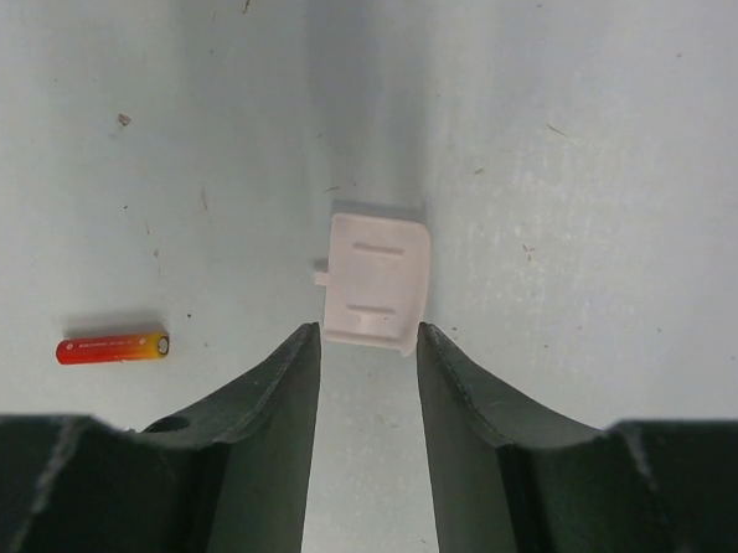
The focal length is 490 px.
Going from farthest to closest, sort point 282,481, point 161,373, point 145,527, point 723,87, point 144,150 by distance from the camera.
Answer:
point 161,373 > point 144,150 > point 723,87 > point 282,481 > point 145,527

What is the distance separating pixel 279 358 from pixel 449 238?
0.265 ft

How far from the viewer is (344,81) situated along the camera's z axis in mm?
152

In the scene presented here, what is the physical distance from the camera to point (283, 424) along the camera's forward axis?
0.088 metres

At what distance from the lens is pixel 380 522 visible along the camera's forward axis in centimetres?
21.9

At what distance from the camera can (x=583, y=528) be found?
0.041 meters

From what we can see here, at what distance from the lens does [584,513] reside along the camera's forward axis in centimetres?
4.0

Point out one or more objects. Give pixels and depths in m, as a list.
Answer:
- orange-red battery (114, 349): 0.187 m
- small white cover (376, 283): 0.176 m

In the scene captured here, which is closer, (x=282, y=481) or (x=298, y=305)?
(x=282, y=481)

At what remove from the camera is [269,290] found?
0.593 ft

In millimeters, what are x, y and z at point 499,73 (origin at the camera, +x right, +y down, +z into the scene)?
(40, -62, 147)

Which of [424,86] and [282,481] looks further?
[424,86]

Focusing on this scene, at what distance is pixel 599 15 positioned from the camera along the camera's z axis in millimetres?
139

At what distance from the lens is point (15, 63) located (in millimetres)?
159

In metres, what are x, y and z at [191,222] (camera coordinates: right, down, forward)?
(-0.064, -0.019, 0.174)

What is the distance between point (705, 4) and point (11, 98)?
0.218 metres

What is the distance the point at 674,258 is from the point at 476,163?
0.075 metres

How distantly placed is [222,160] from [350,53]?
0.055 metres
